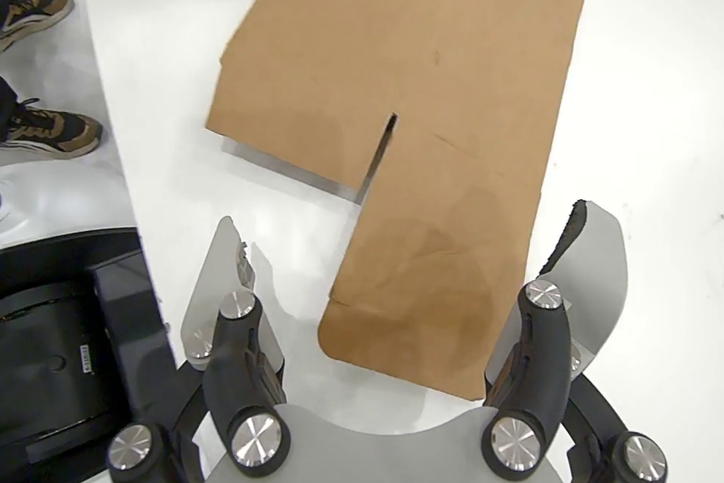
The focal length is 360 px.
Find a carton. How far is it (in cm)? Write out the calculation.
Pixel: (428, 41)
Opposite edges: (217, 78), (542, 179)
Span in pixels = √((542 − 217)² + (179 − 78)²) = 340 px
Physical span ≈ 15.9 cm
Depth = focal length × physical span / span in pixels = 360 × 15.9 / 340 = 16.8 cm
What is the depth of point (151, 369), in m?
0.501
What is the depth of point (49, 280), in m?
0.499
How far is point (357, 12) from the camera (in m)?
0.173
